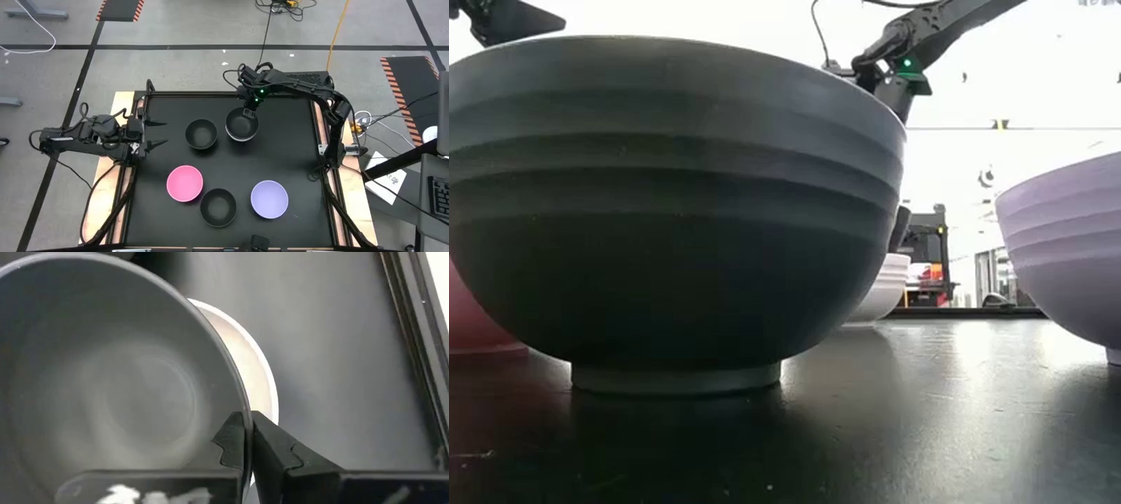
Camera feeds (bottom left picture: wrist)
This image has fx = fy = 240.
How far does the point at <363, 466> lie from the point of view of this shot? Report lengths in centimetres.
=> 21.1 centimetres
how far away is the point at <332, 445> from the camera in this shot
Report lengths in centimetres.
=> 21.3 centimetres
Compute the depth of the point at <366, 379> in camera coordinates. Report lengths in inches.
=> 8.3 inches
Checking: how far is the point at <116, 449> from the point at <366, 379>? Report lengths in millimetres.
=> 212 millimetres
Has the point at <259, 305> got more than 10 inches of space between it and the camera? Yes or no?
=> No
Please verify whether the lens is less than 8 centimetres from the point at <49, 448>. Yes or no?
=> No
